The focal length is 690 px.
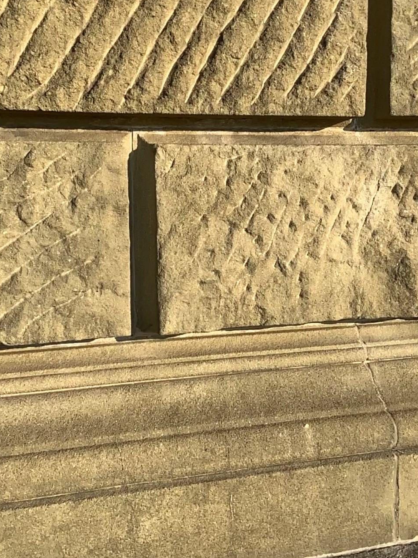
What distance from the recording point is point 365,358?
1.81 m

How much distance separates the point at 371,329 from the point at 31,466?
3.03ft

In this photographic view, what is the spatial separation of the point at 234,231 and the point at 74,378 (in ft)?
1.63

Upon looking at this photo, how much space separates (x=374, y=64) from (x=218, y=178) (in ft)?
1.74

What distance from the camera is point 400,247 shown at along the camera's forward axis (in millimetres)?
1753

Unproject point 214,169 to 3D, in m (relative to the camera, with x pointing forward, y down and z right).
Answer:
(1.60, -0.25, 0.01)

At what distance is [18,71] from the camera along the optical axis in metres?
1.43

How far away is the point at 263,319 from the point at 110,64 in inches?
27.2

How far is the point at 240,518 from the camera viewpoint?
1.60 meters

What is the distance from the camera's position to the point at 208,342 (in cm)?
172

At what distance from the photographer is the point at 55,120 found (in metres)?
1.48

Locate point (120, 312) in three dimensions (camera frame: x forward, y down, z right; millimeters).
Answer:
(1569, 75, -199)

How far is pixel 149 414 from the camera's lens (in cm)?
161

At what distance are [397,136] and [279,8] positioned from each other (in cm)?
45

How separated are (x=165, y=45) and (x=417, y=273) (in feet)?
2.80

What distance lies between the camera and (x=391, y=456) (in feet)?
5.58

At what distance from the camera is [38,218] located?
1485mm

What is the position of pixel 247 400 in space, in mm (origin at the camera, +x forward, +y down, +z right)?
(1687, 291, 92)
